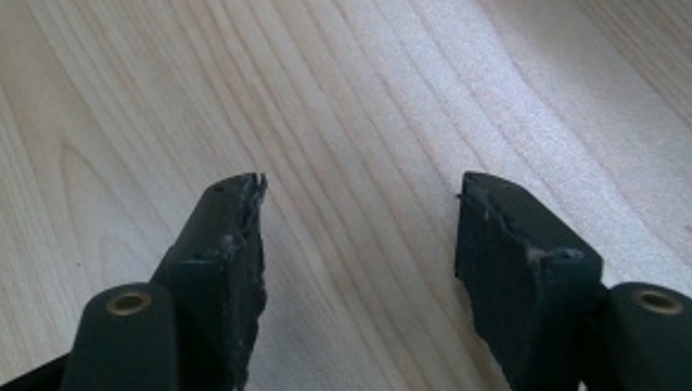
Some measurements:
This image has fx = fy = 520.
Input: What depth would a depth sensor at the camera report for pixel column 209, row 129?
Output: 135 mm
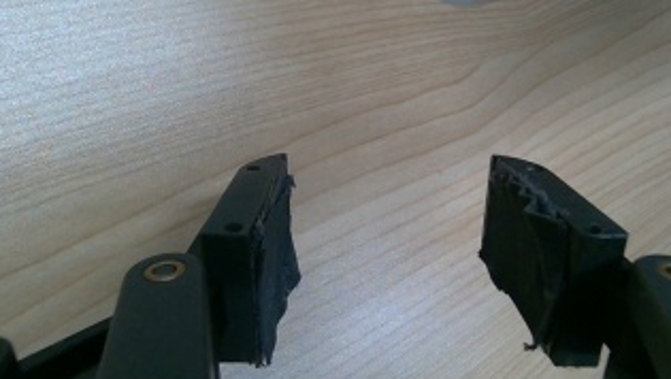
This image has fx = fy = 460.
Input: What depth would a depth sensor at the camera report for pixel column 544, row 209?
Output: 83 mm
